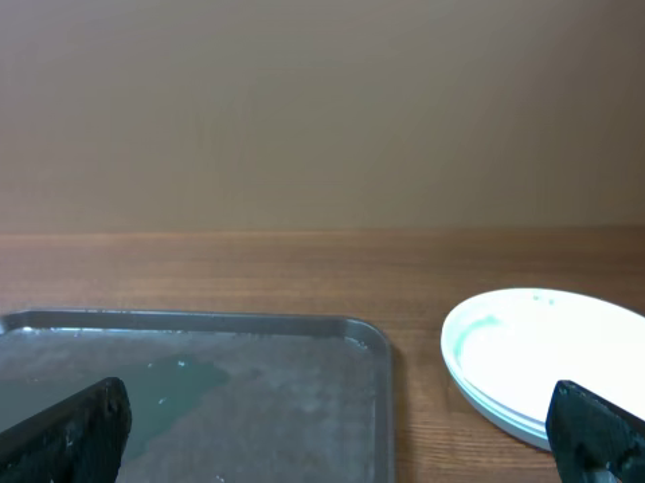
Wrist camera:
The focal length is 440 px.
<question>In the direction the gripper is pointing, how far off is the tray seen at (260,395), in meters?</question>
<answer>About 0.190 meters along the axis.</answer>
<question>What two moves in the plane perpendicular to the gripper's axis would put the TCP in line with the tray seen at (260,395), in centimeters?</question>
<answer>Move 6.4 centimeters to the left and 18.4 centimeters down.</answer>
